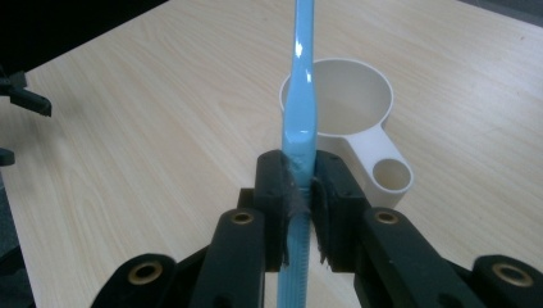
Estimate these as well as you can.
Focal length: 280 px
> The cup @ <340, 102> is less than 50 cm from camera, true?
yes
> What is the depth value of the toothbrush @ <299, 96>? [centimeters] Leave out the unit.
9.0
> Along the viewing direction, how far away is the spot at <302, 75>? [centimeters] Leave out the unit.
8.9
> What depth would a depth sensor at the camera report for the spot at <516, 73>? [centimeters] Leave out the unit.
30.0
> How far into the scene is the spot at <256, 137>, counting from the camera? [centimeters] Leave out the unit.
29.7
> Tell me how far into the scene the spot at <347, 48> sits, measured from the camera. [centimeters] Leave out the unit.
35.9
